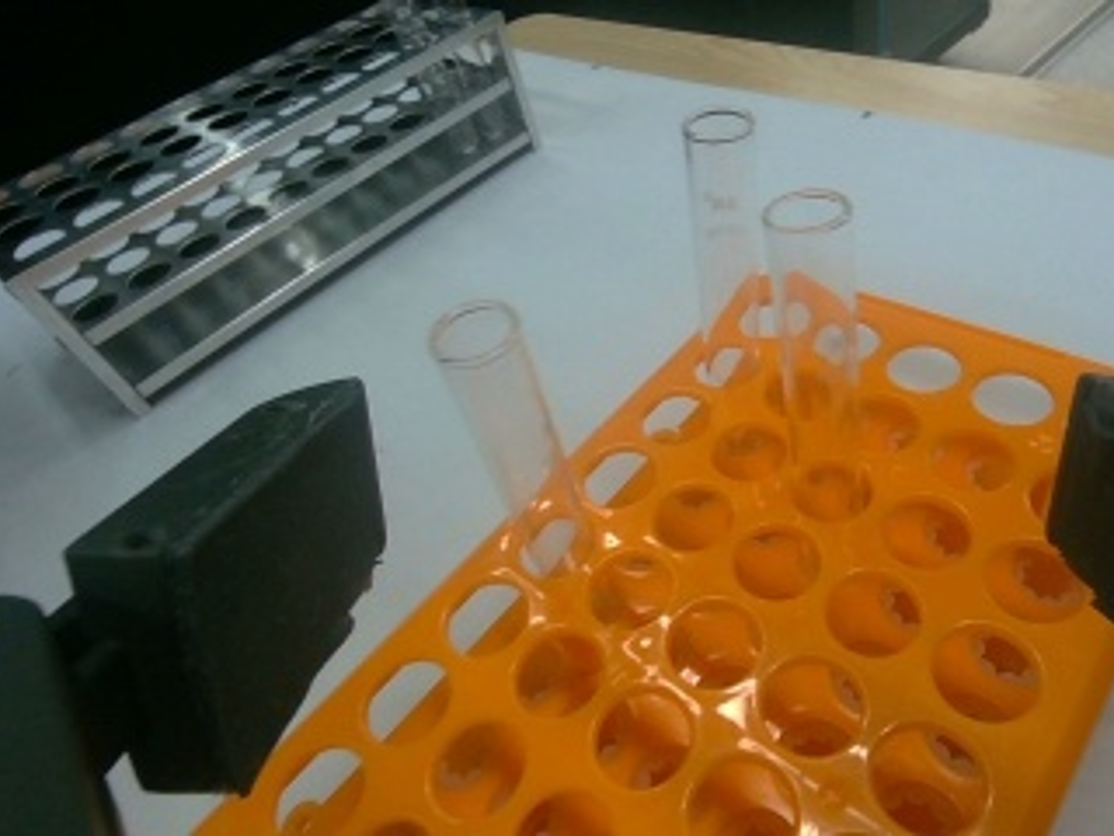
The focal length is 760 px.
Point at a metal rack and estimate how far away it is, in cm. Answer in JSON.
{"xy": [172, 231], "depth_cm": 32.1}
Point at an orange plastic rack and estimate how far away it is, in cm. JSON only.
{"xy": [781, 670], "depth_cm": 14.4}
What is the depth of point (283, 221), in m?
0.34
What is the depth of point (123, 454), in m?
0.30
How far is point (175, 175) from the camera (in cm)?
30.6
